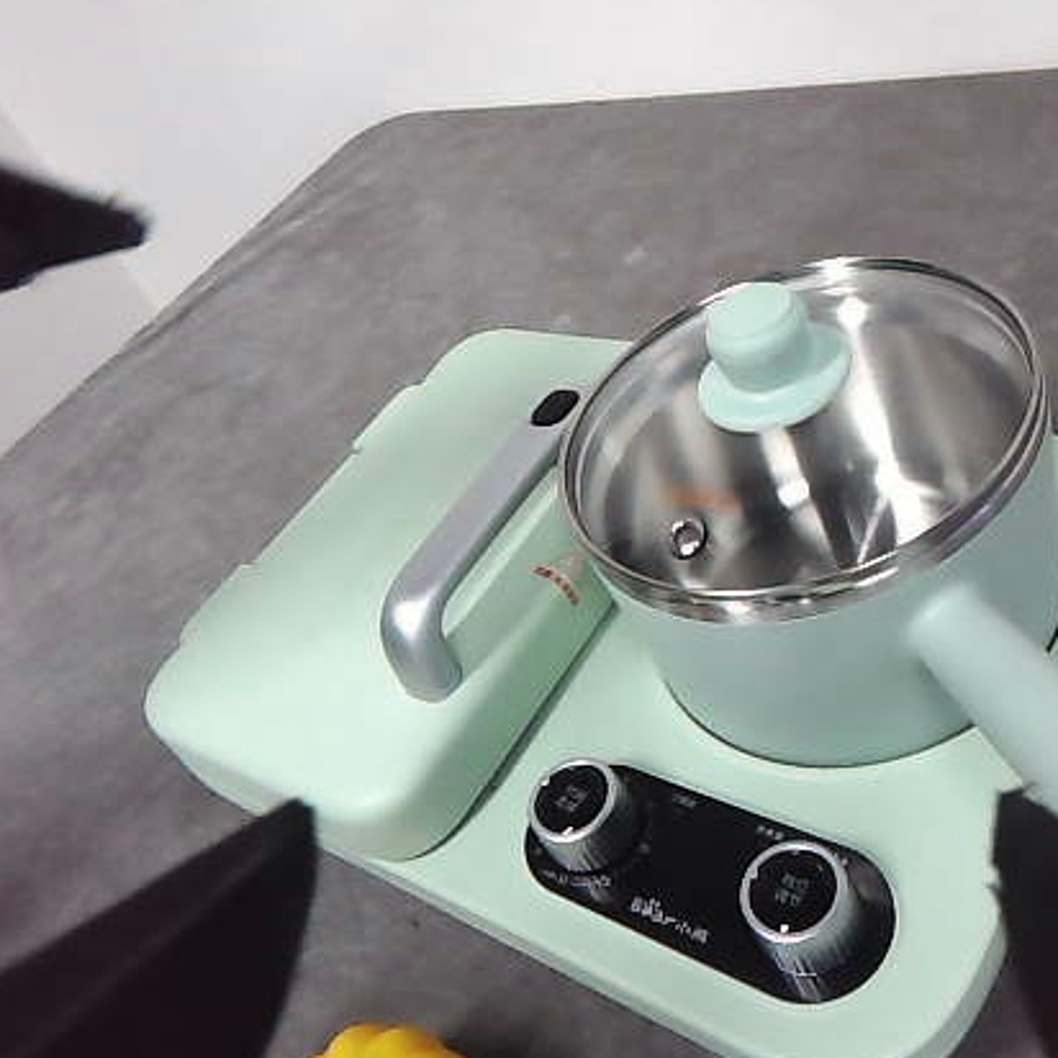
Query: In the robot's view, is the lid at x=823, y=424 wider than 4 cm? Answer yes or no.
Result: yes
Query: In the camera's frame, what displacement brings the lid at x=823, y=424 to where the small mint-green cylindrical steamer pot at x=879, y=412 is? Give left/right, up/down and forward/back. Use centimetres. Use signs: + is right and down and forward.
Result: +1.8, -0.5, +0.6
